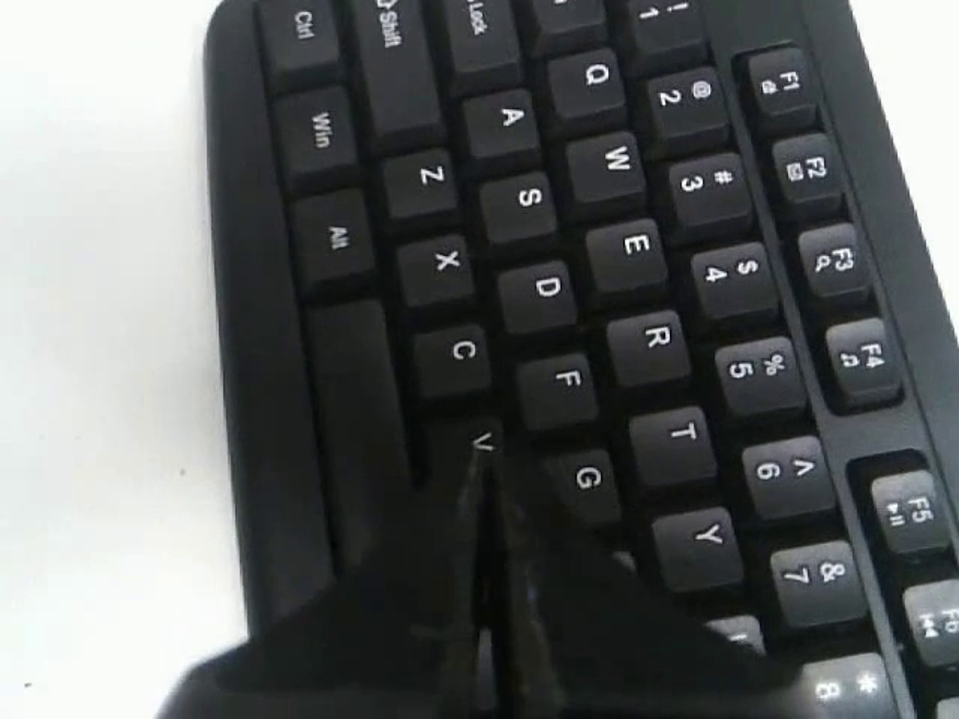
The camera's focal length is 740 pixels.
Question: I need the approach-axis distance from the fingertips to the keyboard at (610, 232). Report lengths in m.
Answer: 0.044 m.

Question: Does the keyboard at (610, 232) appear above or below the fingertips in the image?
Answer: Above.

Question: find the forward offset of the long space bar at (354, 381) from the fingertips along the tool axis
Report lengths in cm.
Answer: 3.4 cm.

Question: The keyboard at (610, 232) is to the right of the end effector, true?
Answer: Yes.

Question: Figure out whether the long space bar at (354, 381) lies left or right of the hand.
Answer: Left.

